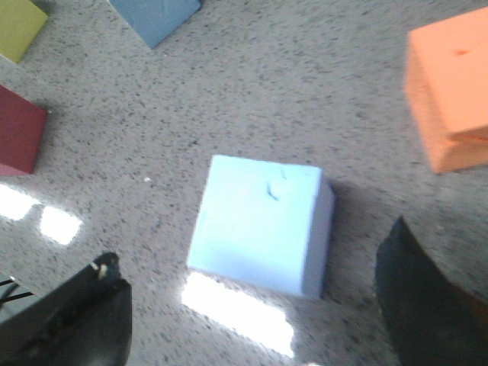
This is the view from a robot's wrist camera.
For alignment with the yellow cube @ x=23, y=19, would you move the gripper left or right?
left
How far is it, along the gripper's heading, from the fingertips to the red cube @ x=23, y=120?
21.9 centimetres
How far does the arm still need to advance before the fingertips are even with the yellow cube @ x=23, y=19?
30.3 centimetres
how do i move the hand so it points straight at the red cube @ x=23, y=120, left/right and up/down
left 19.1 centimetres, up 0.1 centimetres
